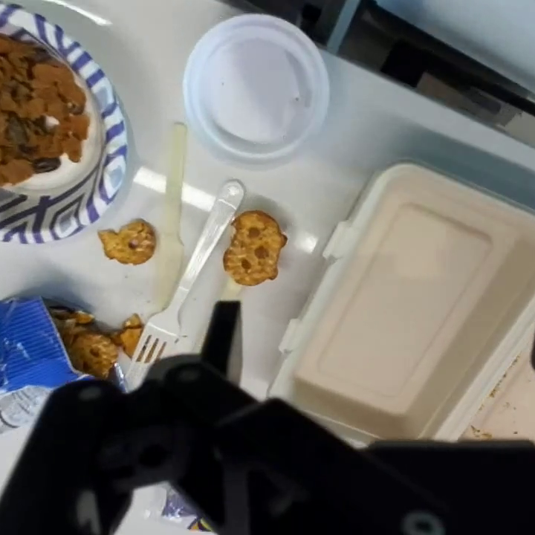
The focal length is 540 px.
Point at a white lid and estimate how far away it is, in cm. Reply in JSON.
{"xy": [254, 73], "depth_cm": 35.1}
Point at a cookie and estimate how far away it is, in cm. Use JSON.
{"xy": [251, 255], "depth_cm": 39.6}
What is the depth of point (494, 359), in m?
0.41
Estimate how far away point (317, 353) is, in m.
0.45
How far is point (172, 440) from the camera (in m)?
0.11
